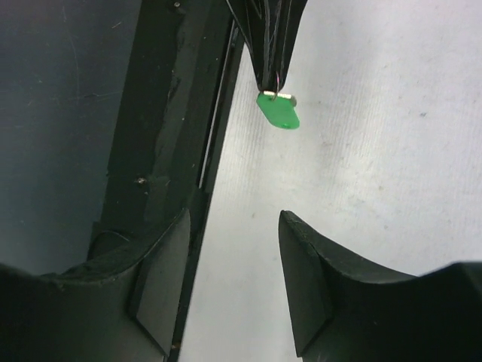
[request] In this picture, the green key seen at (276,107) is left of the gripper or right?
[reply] right
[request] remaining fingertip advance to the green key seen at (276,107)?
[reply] approximately 2.6 inches
